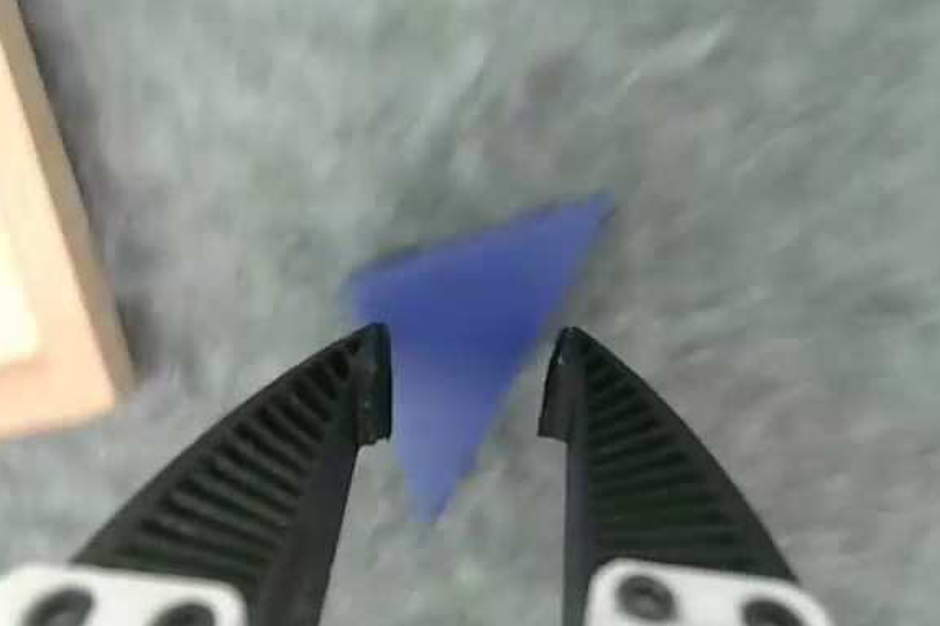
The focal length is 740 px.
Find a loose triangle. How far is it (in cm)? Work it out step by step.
Location: (472, 285)
Opposite edges: (360, 270), (524, 362)
Size in pixels = √((524 - 360)² + (362 - 270)²) = 188 px
Real size ≈ 3.4 cm
Distance = focal length · real size / size in pixels = 740 · 3.4 / 188 = 13.4 cm
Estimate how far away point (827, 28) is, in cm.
12.8
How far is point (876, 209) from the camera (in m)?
0.13
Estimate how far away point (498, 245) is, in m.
0.13
